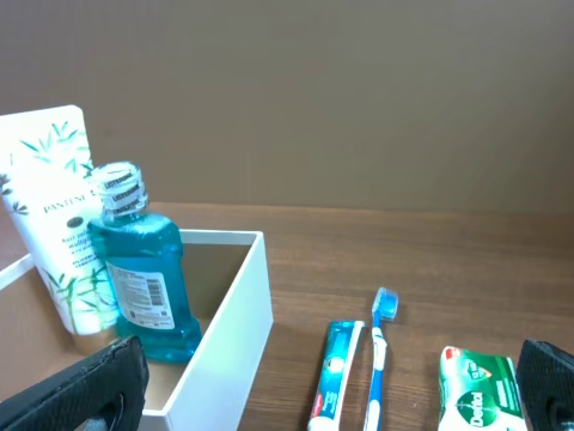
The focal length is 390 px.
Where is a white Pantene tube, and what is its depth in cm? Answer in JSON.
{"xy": [30, 147], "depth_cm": 27.8}
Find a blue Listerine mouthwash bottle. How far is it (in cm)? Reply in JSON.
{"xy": [134, 234], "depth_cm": 28.2}
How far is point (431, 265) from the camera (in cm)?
48.3
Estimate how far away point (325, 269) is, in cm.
47.4
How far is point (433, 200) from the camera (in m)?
0.62
